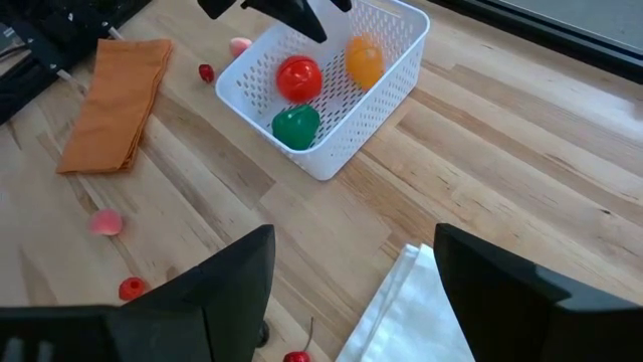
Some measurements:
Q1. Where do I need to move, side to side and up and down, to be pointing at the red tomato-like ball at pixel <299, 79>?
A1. Left by 4.3 centimetres / up by 3.4 centimetres.

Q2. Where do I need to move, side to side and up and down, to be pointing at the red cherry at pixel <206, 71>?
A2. Left by 18.1 centimetres / up by 4.0 centimetres.

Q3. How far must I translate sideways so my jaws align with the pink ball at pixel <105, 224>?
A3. Left by 27.0 centimetres.

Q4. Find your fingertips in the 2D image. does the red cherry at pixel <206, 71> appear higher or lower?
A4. Higher.

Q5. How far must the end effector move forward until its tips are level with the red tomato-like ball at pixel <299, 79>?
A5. 29.1 centimetres.

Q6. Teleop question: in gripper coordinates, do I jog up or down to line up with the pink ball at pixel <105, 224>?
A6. Down.

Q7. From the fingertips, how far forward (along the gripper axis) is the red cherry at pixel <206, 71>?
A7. 38.3 centimetres.

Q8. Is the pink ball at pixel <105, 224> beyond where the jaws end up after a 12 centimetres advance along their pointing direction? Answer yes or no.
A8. Yes.

